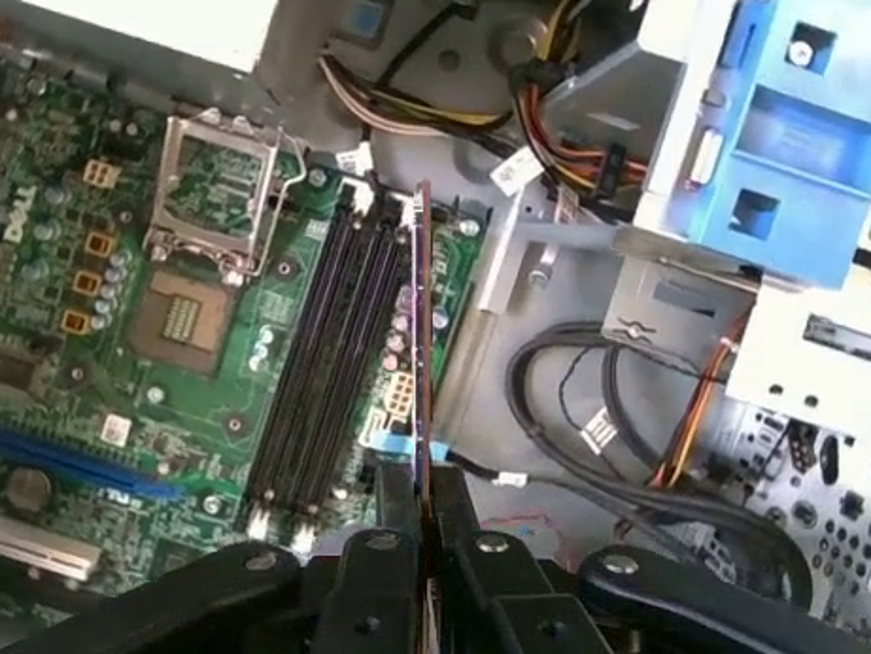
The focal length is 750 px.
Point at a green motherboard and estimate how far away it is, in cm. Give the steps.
Pixel: (72, 326)
Edge pixels: (85, 597), (227, 122)
Apparent size = sqrt((227 - 85)**2 + (597 - 122)**2) = 496 px
True size ~ 22.9 cm
Depth = focal length * true size / apparent size = 750 * 22.9 / 496 = 34.6 cm
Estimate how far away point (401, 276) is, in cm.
33.6
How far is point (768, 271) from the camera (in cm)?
18.9
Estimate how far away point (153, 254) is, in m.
0.337
